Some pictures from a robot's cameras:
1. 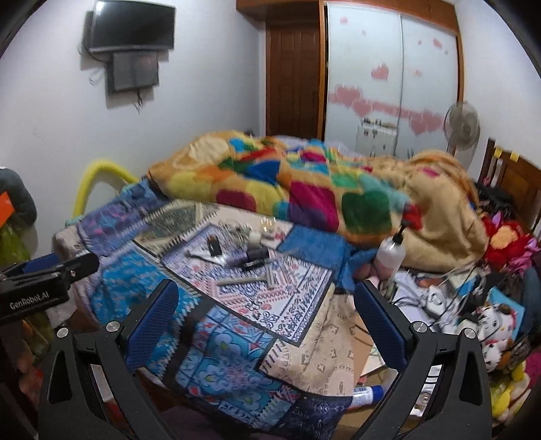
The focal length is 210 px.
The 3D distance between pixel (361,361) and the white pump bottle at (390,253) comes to 248 mm.
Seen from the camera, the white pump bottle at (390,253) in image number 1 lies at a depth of 415 mm.
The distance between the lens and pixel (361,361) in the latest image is 295 mm.
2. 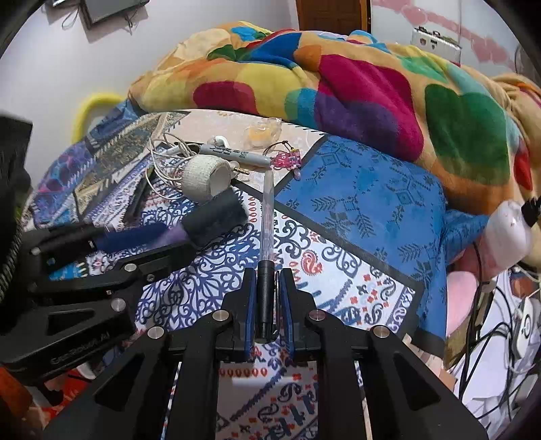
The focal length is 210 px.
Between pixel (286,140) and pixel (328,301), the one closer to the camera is pixel (328,301).
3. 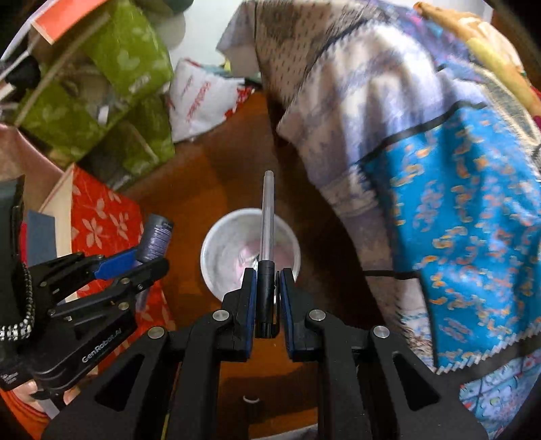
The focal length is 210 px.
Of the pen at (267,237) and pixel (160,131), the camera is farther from pixel (160,131).
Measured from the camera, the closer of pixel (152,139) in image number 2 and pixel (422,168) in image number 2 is pixel (422,168) in image number 2.
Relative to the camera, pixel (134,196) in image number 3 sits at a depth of 706 mm.
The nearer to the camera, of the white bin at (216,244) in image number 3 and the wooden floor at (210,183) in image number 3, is the white bin.
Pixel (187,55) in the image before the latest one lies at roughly 420 mm from the camera.
